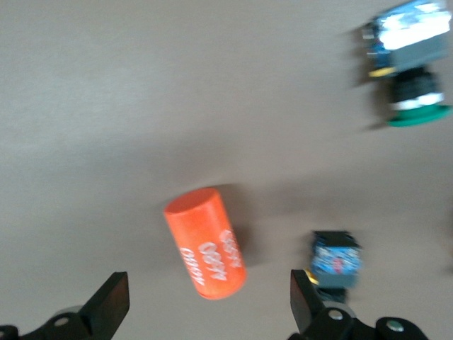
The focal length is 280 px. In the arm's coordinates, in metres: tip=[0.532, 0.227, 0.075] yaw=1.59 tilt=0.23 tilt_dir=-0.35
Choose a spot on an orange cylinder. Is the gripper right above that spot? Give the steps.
Orange cylinder: pixel (205, 243)
Going straight down, the gripper lands at: (220, 233)
Offset right in the picture ≈ -0.011 m
Offset up in the picture ≈ -0.006 m
Picture right, in the arm's axes = (cos(yaw), sin(yaw)) = (cos(1.59), sin(1.59)) = (-0.019, 1.000)
Picture up, in the arm's axes = (-sin(yaw), cos(yaw)) = (-1.000, -0.019)
Move = offset right * picture right + offset up * picture up = -0.011 * (-0.019, 1.000) + (-0.006) * (-1.000, -0.019) = (0.006, -0.011) m
Target = tip + move = (0.532, 0.227) + (0.006, -0.011) = (0.538, 0.216) m
Distance to move = sqrt(0.006^2 + (-0.011)^2) = 0.013 m
Lined up (within 0.02 m)? 0.013 < 0.02, so yes
